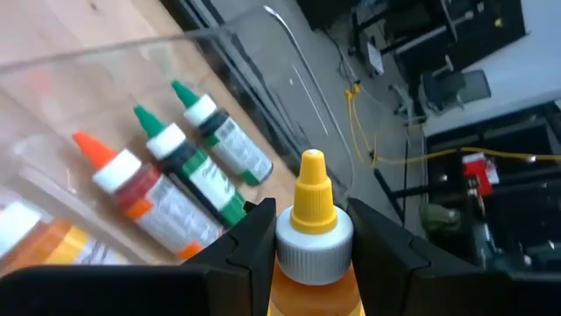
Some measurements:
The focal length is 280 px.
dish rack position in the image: No dish rack in this image
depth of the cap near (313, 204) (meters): 0.09
